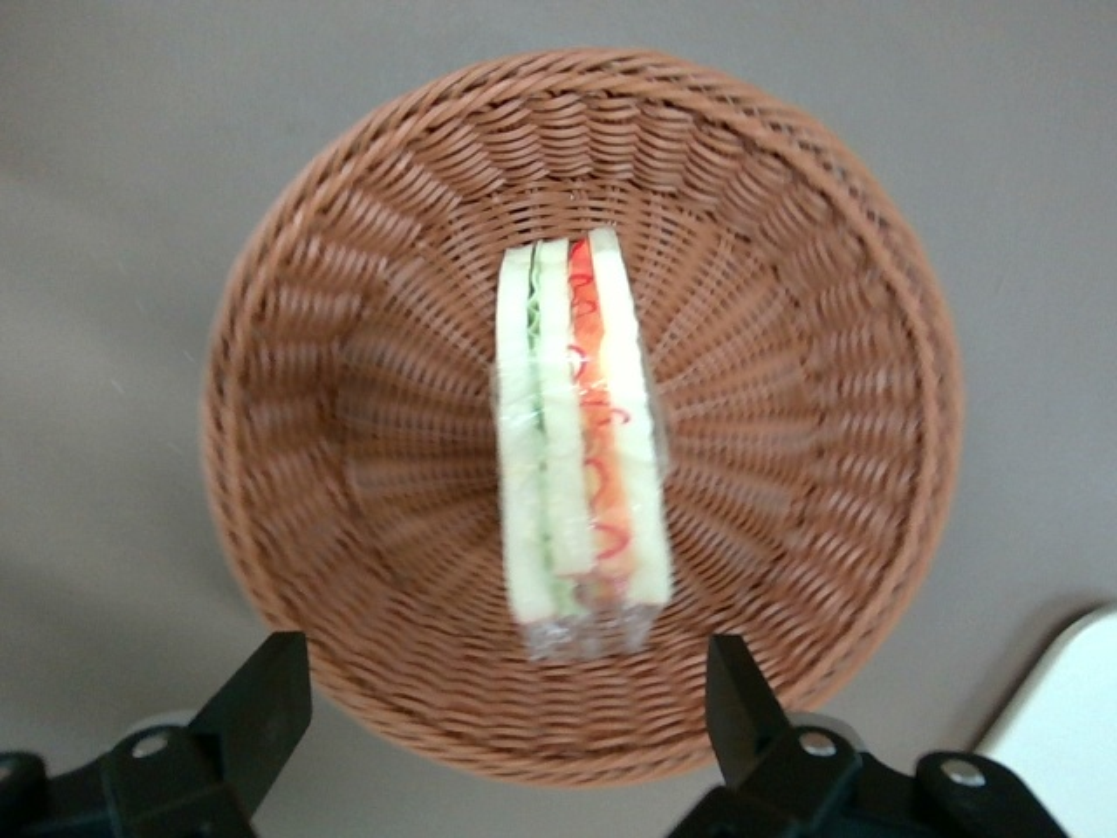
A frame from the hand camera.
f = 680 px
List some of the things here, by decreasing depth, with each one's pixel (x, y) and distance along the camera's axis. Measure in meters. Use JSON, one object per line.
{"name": "white plastic object", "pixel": [1058, 734], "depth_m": 0.355}
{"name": "brown wicker basket", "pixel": [798, 330], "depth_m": 0.294}
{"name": "wrapped sandwich", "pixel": [589, 566], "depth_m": 0.193}

